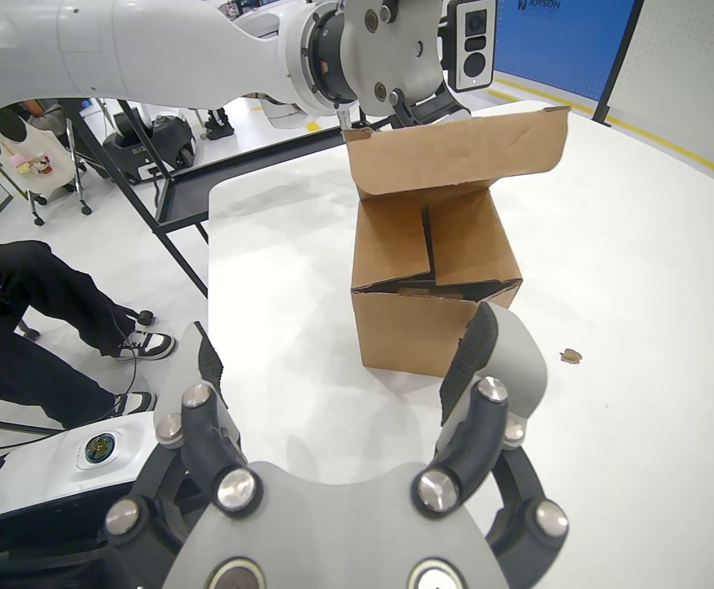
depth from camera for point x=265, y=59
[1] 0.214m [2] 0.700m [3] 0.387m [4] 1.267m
1
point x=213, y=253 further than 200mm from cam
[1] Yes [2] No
1
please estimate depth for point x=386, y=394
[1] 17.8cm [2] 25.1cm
1
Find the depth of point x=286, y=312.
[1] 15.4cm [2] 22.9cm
2
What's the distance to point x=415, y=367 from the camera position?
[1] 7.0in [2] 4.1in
1
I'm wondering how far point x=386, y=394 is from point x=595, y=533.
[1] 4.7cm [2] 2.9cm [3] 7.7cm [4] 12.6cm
4
